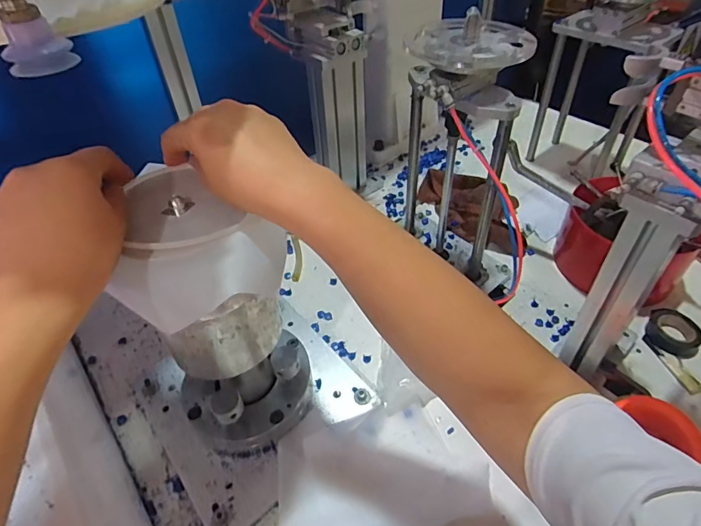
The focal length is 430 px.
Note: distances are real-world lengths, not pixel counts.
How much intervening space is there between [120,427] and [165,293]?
1.046ft

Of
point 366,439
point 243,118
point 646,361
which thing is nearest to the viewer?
point 243,118

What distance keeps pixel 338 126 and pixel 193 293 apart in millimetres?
476

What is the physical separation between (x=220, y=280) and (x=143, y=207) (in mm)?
98

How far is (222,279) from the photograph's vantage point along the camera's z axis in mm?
290

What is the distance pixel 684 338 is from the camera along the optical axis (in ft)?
1.863

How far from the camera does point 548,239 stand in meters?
0.698

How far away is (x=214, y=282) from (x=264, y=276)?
32mm

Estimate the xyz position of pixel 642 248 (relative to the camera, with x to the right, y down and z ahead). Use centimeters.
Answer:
(25.9, -1.4, 37.2)

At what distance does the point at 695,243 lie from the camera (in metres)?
0.533

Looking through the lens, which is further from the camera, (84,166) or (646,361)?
(646,361)

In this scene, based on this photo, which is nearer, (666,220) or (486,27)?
(666,220)

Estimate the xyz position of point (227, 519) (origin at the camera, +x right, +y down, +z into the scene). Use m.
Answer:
(-0.117, 0.243, 0.441)

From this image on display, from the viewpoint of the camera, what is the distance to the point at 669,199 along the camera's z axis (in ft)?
1.091

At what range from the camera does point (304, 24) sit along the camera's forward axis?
0.603 m

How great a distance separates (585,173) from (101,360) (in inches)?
35.43

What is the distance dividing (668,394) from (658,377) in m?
0.022

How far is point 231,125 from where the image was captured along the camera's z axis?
0.972 ft

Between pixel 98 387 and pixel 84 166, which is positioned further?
pixel 98 387

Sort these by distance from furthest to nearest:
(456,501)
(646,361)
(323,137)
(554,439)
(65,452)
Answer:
(323,137)
(646,361)
(456,501)
(65,452)
(554,439)

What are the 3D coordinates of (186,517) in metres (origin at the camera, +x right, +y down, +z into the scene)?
(-0.162, 0.249, 0.458)

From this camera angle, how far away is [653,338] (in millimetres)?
566

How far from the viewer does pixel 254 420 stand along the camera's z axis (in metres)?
0.501
